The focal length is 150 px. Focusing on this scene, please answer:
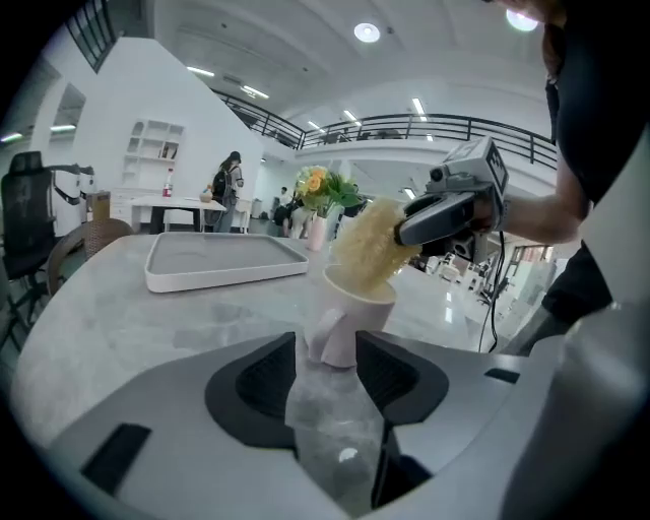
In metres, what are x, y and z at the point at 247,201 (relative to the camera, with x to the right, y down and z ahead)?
(-1.714, -1.241, 3.004)

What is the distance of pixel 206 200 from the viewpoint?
1.055 m

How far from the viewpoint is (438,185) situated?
0.166m

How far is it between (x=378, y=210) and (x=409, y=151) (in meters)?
3.477

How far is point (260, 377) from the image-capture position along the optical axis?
0.060m

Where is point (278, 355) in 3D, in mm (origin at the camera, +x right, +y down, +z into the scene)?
(-27, 55, 76)

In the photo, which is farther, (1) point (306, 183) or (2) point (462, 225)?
(1) point (306, 183)

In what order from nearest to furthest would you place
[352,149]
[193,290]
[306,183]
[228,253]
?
[193,290], [228,253], [306,183], [352,149]

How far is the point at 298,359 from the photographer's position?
147 millimetres

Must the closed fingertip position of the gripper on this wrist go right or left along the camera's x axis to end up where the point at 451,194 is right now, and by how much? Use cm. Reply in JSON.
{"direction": "right", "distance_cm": 13.9}

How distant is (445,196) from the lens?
14.7cm

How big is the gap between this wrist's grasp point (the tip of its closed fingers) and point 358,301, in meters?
0.030

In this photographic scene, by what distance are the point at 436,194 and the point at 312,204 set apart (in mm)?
413

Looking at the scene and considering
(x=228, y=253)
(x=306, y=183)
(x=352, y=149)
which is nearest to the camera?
(x=228, y=253)

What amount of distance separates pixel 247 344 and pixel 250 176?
375.1cm

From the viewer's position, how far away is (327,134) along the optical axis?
3909mm

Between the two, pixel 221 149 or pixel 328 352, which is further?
pixel 221 149

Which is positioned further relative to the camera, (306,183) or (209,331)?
(306,183)

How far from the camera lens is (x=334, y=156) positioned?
3.663 m

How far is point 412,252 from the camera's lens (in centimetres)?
14.2

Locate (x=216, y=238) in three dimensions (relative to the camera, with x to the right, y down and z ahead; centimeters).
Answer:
(-30.2, -5.7, 37.0)

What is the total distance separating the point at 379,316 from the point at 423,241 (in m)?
0.083

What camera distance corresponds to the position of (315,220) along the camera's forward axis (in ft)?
1.786

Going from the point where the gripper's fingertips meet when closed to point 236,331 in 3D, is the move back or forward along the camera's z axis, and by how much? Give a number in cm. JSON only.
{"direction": "forward", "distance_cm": 4.3}

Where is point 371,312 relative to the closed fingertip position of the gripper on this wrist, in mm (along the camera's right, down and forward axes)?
(33, -4, 23)

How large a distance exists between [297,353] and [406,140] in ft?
11.963

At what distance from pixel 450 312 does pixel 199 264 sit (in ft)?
1.984
